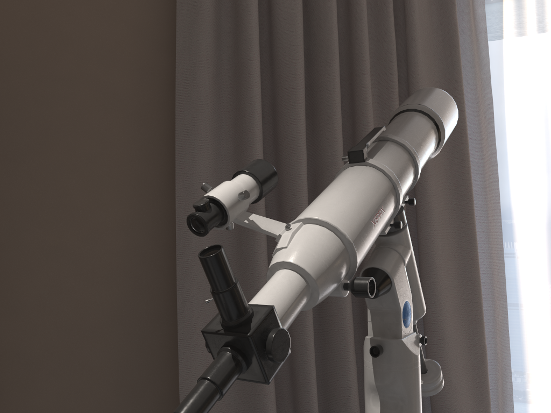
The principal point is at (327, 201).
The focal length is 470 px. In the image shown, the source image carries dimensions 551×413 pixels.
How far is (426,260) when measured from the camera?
4.54ft

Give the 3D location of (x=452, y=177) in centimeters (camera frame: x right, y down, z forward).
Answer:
(39, -8, 148)

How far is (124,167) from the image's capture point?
4.25 ft

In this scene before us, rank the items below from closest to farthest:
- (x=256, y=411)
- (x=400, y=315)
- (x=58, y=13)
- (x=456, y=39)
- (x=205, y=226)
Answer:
(x=205, y=226)
(x=400, y=315)
(x=256, y=411)
(x=58, y=13)
(x=456, y=39)

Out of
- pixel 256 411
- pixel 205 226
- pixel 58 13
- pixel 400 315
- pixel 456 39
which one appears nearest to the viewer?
pixel 205 226

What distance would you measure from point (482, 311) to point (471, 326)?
57mm

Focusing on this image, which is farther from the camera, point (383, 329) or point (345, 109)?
point (345, 109)

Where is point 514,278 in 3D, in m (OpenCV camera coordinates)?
(0.66, 0.27, 1.67)

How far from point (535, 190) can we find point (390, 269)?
1.19 m

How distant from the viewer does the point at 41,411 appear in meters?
1.18

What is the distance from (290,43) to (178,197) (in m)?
0.53

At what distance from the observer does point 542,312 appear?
1.66 metres

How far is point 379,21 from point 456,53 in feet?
0.89

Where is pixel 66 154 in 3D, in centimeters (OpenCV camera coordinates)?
(-69, -13, 125)

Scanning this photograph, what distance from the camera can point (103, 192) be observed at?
4.17ft

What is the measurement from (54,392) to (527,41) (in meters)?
1.87

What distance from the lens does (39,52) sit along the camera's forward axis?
1245 mm

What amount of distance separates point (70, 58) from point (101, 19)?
0.14m

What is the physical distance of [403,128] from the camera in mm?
812

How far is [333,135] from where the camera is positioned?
1341 millimetres

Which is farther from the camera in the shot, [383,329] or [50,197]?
[50,197]

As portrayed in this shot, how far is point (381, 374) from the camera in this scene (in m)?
0.71

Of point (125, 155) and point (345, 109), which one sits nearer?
point (125, 155)
